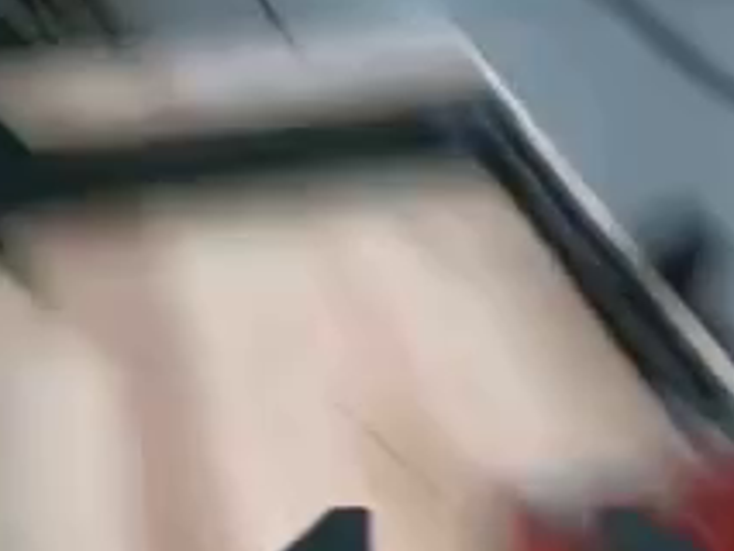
Point (577, 542) vs point (177, 242): is the first one nearer the camera? Answer yes or no.

Yes

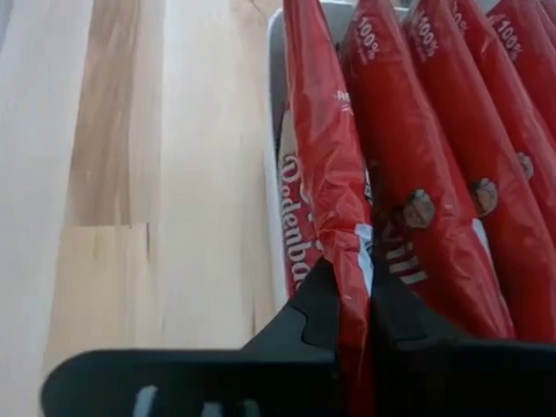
Point (322, 30) vs point (329, 272): is the first one nearer the camera? Answer yes or no.

No

